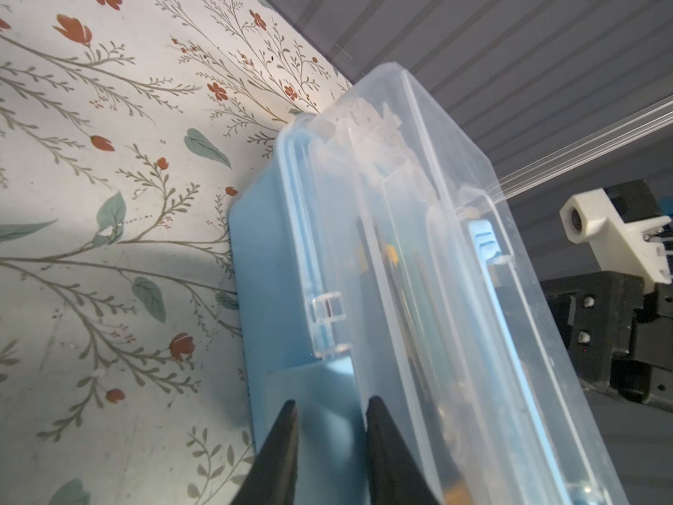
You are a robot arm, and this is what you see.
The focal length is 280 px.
> Can you tell if the tool kit at [268, 271] is closer to the camera than pixel [600, 291]? Answer yes or no.
yes
> What depth does the camera see pixel [234, 413] at?
14.7 cm
> I need to know: is pixel [593, 382] over 10 cm from the camera? Answer yes or no.
yes
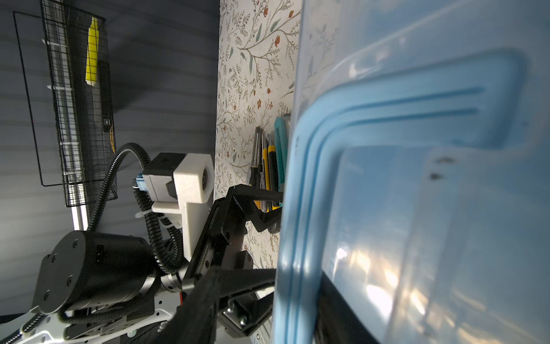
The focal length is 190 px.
> Can you tell if pixel [196, 228] is closer to the camera than pixel [62, 30]? Answer yes or no.
yes
> What depth does the camera see pixel [98, 176] at?
54.4 cm
> I need to know: is pixel [96, 58] over 20 cm from the camera? Answer yes or no.
yes
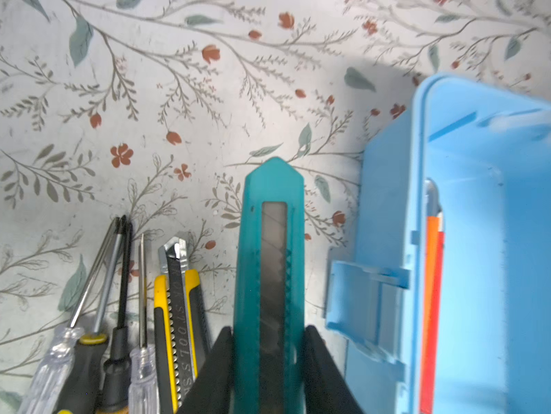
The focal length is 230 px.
> Can you tell if the teal knife at [272, 251] is closer to the camera than the box at [386, 215]? Answer yes or no.
yes
> What depth does the camera see pixel [270, 274] at?
8.4 cm
> I need to know: is pixel [85, 289] over 30 cm from the camera? Answer yes or no.
no
